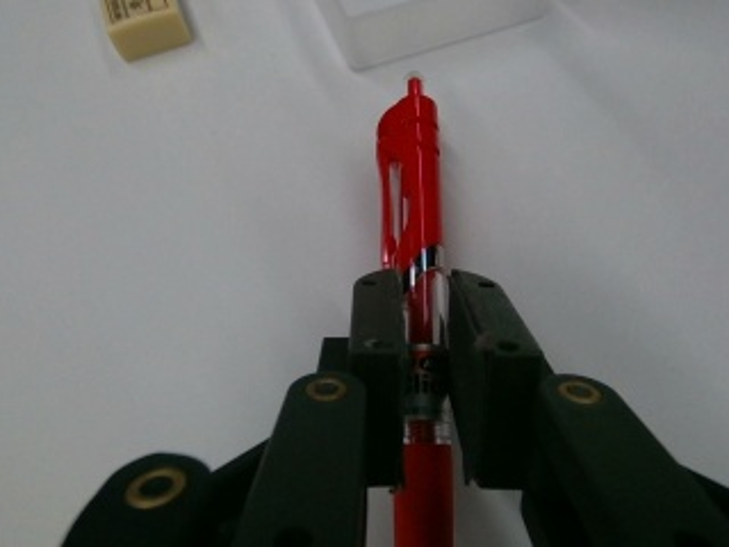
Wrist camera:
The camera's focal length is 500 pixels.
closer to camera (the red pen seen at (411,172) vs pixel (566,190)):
the red pen seen at (411,172)
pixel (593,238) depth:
0.128 m
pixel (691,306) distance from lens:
0.119 m
